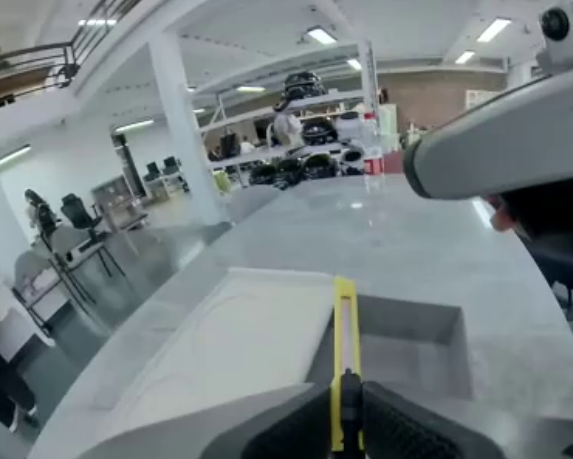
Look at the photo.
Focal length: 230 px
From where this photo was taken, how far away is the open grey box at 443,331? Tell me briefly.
Maybe 18.3 centimeters.
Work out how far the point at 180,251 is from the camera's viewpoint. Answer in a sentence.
The point at 180,251 sits about 269.2 centimeters away.
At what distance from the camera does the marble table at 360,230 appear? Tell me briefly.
About 47.8 centimeters from the camera.
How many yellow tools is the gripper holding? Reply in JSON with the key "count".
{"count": 1}
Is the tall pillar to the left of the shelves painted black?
No, it's white.
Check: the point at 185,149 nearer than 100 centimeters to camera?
No.
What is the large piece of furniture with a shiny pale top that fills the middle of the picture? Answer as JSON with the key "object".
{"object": "table"}
